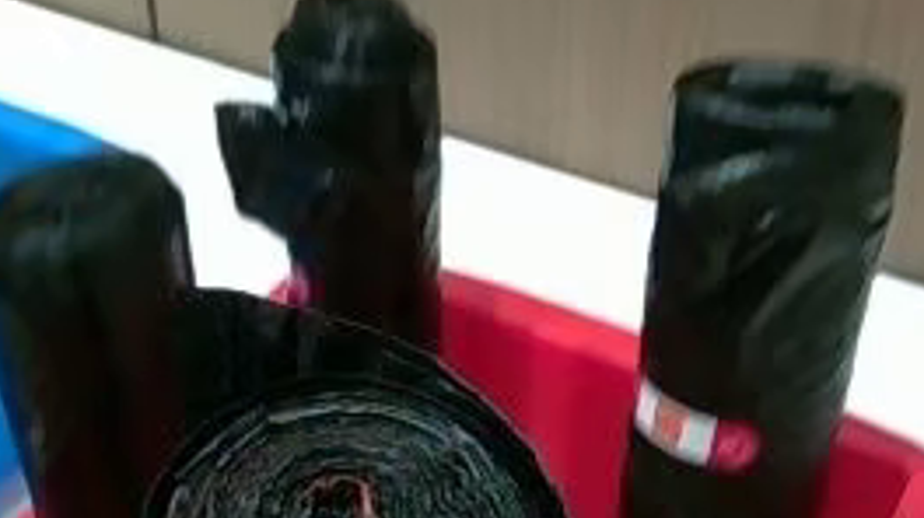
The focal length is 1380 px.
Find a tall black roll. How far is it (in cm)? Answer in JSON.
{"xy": [771, 218], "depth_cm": 26.3}
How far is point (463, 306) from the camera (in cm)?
37.2
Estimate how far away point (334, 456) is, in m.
0.14
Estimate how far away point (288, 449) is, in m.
0.14
